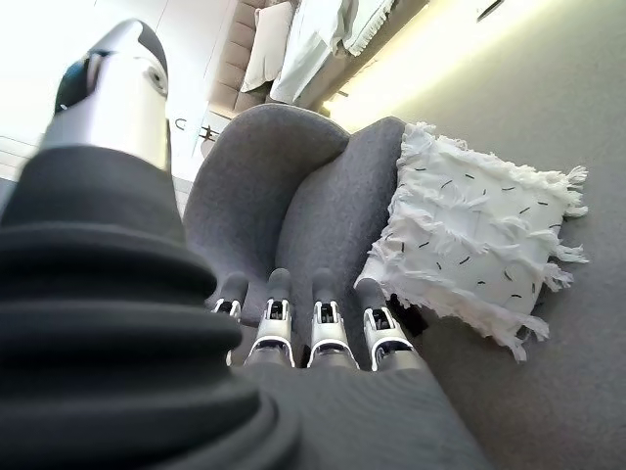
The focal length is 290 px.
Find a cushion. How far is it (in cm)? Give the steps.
Location: (468, 240)
Edges: (389, 214), (558, 266)
Size in pixels = √((558 − 389)² + (266 − 214)²) = 177 px
Real size ≈ 37.7 cm
Depth = focal length × real size / size in pixels = 290 × 37.7 / 177 = 61.8 cm
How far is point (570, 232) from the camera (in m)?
0.643
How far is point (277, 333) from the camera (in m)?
0.112
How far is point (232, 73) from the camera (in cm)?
240.9
